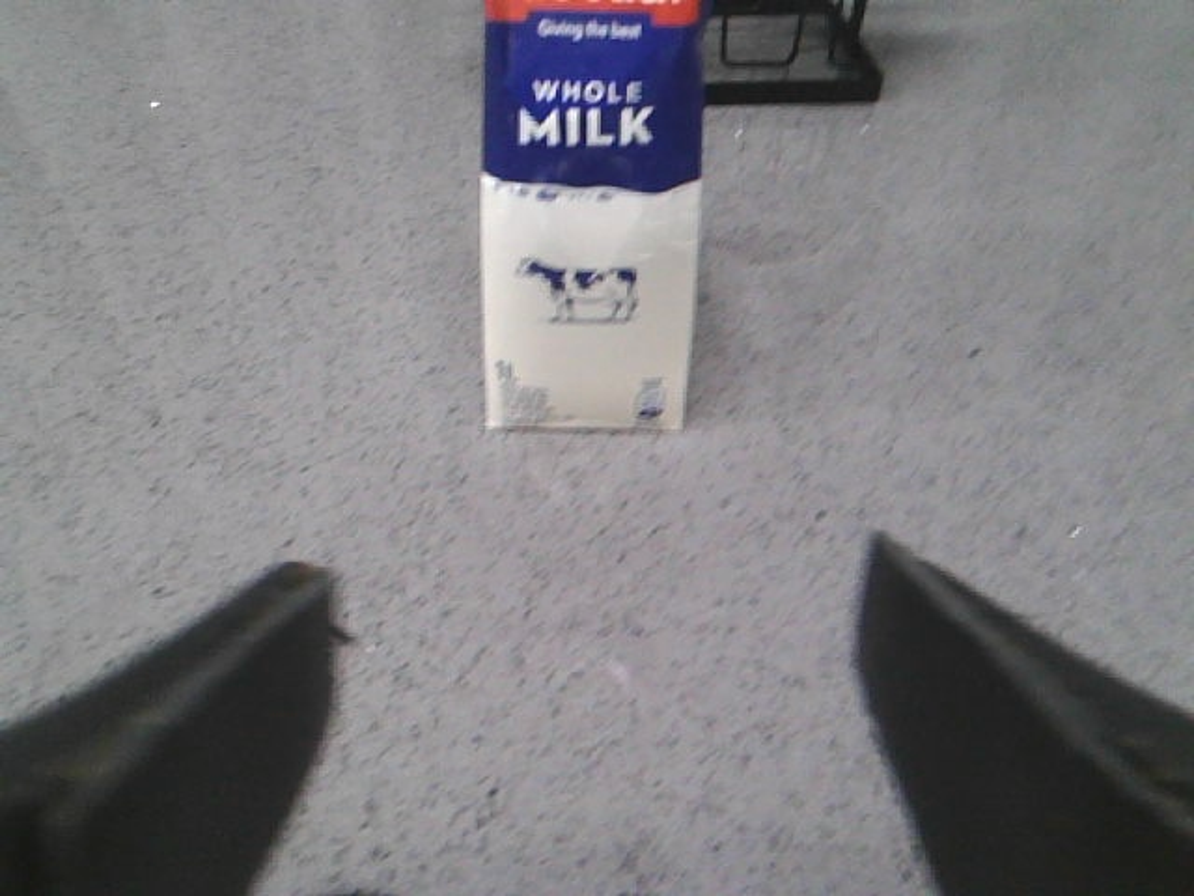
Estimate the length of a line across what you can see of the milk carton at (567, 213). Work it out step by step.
Physical size ≈ 6.6 cm
Endpoints: (479, 212), (699, 216)
Apparent size = √((699 − 479)² + (216 − 212)²) = 220 px
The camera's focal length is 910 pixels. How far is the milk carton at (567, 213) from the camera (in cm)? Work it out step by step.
Depth = focal length × physical size ÷ apparent size = 910 × 6.6 ÷ 220 = 27.3 cm
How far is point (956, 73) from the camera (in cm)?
57.6
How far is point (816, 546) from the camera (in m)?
0.311
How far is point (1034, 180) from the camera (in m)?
0.487
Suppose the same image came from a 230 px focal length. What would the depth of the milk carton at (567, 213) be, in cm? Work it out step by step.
Depth = focal length × physical size ÷ apparent size = 230 × 6.6 ÷ 220 = 6.9 cm
